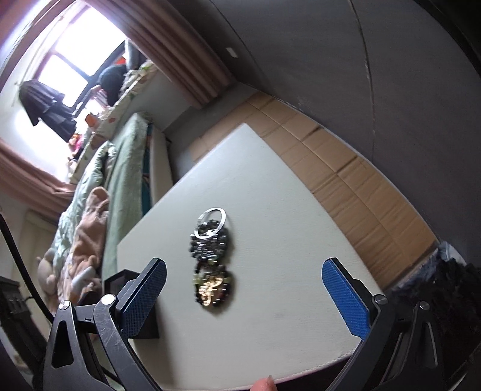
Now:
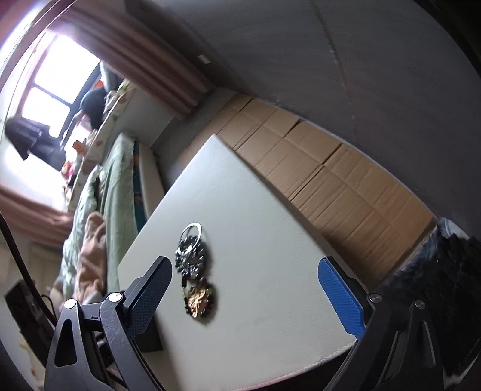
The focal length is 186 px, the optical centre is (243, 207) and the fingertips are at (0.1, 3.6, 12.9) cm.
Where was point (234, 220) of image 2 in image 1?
[264, 210]
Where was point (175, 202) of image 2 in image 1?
[195, 185]
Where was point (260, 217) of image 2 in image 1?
[292, 209]
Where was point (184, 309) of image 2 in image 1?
[193, 297]
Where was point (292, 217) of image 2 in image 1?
[327, 214]
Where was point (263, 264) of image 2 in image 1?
[292, 257]
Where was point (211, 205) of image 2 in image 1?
[238, 192]
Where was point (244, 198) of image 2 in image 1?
[275, 189]
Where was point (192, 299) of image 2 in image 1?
[205, 287]
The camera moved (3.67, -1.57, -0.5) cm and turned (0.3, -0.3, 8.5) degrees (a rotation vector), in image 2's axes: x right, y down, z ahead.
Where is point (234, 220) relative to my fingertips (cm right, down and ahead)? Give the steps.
Same point in image 1: (264, 210)
Lens distortion: small
With the camera's turn undone = (264, 210) rotated by (-0.3, 0.3, -8.5) degrees = (265, 208)
Disparity in x = 265 - 234 = 31 px
Pixels from centre = 265 - 243 = 22 px
Depth = (focal length * move right - pixels from centre * move ahead) / disparity = (186 * 3.67 - 22 * (-0.5)) / 31 = (682.62 - (-11)) / 31 = 693.62 / 31 = 22.4 cm
Right of the camera: about -1.0 cm
Down from the camera: about 1.7 cm
Offset = (right, down, depth) - fingertips = (-1.0, 1.7, 22.4) - (0.1, 3.6, 12.9) = (-1.1, -1.9, 9.5) cm
Between the fingers? no
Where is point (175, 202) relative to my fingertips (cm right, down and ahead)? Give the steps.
Same point in image 1: (195, 185)
Lens distortion: too large to triangulate
Estimated depth: about 32.0 cm
Right of the camera: about -12.2 cm
Down from the camera: about -0.8 cm
Offset = (right, down, depth) - fingertips = (-12.2, -0.8, 32.0) - (0.1, 3.6, 12.9) = (-12.3, -4.4, 19.1) cm
Between the fingers? no
